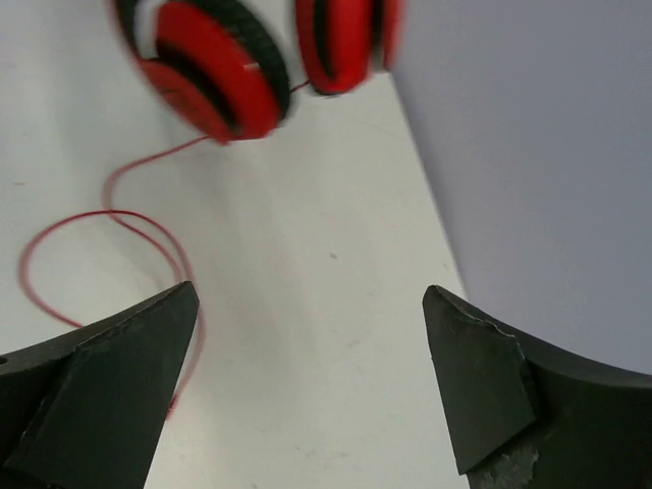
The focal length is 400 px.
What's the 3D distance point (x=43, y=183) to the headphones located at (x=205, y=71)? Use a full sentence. The estimated distance from the headphones located at (x=205, y=71) to point (x=43, y=183) is 245 millimeters.
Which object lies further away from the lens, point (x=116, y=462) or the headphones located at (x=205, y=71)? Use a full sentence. Between point (x=116, y=462) and the headphones located at (x=205, y=71), the greater distance from the camera belongs to the headphones located at (x=205, y=71).
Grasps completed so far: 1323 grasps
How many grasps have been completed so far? So far, 1323 grasps have been completed.
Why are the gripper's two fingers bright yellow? They aren't yellow; they're black.
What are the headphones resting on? The headphones are resting on a white surface.
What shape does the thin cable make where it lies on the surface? A loose loop
